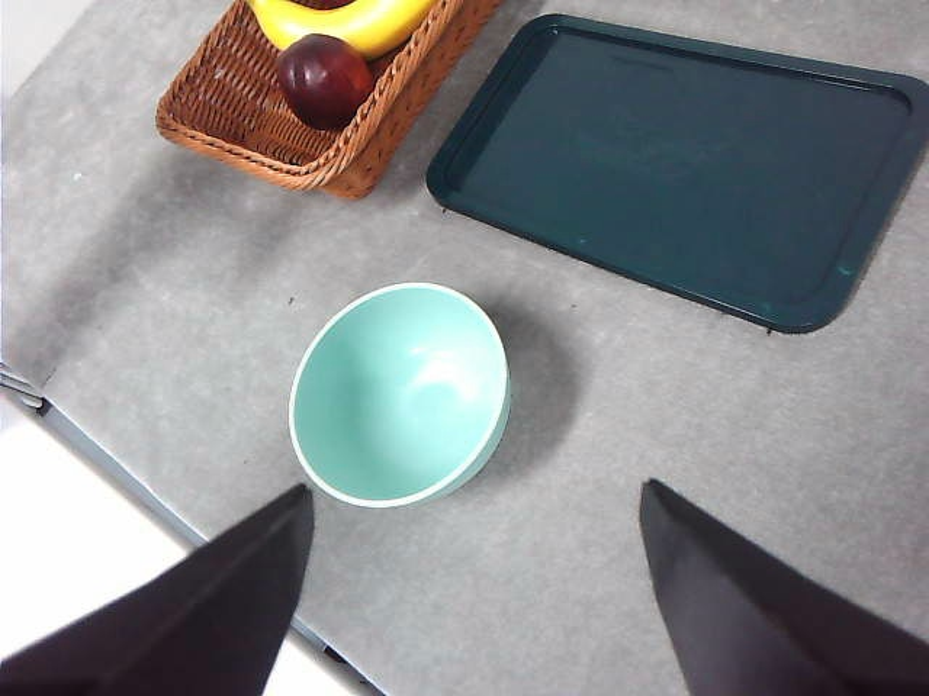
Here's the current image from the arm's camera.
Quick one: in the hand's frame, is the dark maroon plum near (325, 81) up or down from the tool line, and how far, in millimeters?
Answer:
The up/down offset of the dark maroon plum near (325, 81) from the tool axis, in the end effector's frame, is 78 mm up.
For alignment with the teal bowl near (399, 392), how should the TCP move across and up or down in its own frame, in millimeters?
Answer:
The in-plane displacement from the gripper axis to the teal bowl near (399, 392) amounts to 45 mm to the left and 91 mm down.
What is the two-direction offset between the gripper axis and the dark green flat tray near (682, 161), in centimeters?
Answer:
It's 12.1 cm to the right and 3.4 cm up.
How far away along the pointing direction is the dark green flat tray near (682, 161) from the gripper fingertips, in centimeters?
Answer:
Roughly 29.4 cm.
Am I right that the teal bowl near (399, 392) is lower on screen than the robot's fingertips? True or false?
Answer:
False.
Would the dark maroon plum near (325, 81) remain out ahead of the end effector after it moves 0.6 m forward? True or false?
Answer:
False
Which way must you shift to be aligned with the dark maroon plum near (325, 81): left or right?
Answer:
Left, I think.
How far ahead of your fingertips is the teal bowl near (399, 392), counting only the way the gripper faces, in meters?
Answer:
Something like 0.241 m.
